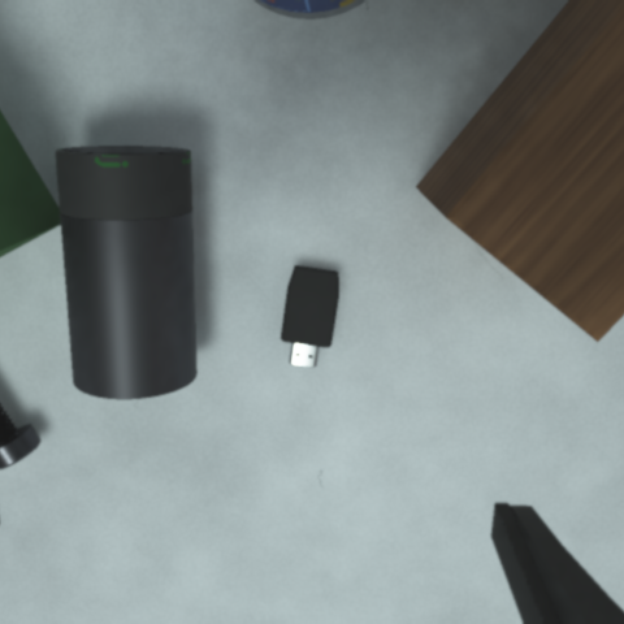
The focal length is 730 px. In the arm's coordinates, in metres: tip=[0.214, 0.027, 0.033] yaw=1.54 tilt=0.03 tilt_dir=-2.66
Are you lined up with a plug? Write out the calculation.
Plug: at (310, 313)
Going straight down, the gripper lands at: (286, 326)
Offset right in the picture ≈ 0.006 m
Offset up in the picture ≈ 0.003 m
Picture right, in the arm's axes = (cos(yaw), sin(yaw)) = (cos(1.54), sin(1.54)) = (0.031, 1.000)
Picture up, in the arm's axes = (-sin(yaw), cos(yaw)) = (-1.000, 0.031)
Move = offset right × picture right + offset up × picture up = 0.006 × (0.031, 1.000) + 0.003 × (-1.000, 0.031) = (-0.003, 0.006) m
New position = tip + move = (0.214, 0.027) + (-0.003, 0.006) = (0.211, 0.033) m
Length of the move = √((-0.003)² + 0.006²) = 0.007 m
Lined up (within 0.02 m)? 0.007 < 0.02, so yes
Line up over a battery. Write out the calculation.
Battery: at (129, 268)
Going straight down, the gripper lands at: (286, 326)
Offset right in the picture ≈ -0.037 m
Offset up in the picture ≈ 0.021 m
Picture right, in the arm's axes = (cos(yaw), sin(yaw)) = (cos(1.54), sin(1.54)) = (0.031, 1.000)
Picture up, in the arm's axes = (-sin(yaw), cos(yaw)) = (-1.000, 0.031)
Move = offset right × picture right + offset up × picture up = -0.037 × (0.031, 1.000) + 0.021 × (-1.000, 0.031) = (-0.022, -0.036) m
New position = tip + move = (0.214, 0.027) + (-0.022, -0.036) = (0.192, -0.009) m
Length of the move = √((-0.022)² + (-0.036)²) = 0.042 m
Lined up before moving (within 0.02 m)? 0.042 ≥ 0.02, so no
